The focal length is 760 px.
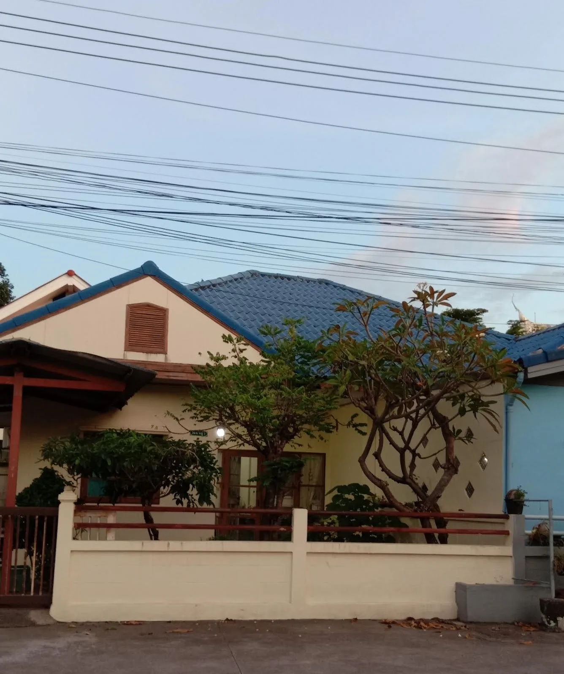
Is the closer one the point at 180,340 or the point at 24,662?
the point at 24,662

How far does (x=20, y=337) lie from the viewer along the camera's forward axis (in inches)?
411

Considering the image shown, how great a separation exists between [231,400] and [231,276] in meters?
7.59

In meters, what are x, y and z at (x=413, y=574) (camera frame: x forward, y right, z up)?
(8.63, 1.49, -2.69)

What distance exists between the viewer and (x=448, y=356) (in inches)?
342

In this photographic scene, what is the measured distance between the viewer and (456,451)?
10.3 metres

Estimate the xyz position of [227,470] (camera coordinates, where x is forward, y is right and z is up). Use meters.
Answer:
(12.53, -0.90, -2.20)

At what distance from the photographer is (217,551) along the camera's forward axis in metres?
8.25

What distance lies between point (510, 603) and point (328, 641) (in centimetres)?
241

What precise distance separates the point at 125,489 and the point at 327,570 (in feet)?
8.38

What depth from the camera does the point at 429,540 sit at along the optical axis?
927 cm

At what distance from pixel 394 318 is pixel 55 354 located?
748 centimetres

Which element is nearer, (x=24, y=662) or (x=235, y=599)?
(x=24, y=662)

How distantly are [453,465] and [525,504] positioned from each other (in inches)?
44.8

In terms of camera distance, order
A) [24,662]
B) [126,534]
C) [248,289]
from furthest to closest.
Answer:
[248,289] → [126,534] → [24,662]

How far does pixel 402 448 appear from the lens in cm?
945

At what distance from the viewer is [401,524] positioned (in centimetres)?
986

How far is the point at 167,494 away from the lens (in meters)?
9.20

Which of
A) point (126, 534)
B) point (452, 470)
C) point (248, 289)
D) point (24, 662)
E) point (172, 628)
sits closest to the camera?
point (24, 662)

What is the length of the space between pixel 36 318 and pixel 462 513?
6722 mm

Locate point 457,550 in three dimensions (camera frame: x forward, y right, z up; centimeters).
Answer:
(872, 201, -245)

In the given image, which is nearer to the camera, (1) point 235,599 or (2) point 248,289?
(1) point 235,599

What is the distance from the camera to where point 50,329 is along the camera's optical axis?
11516 mm
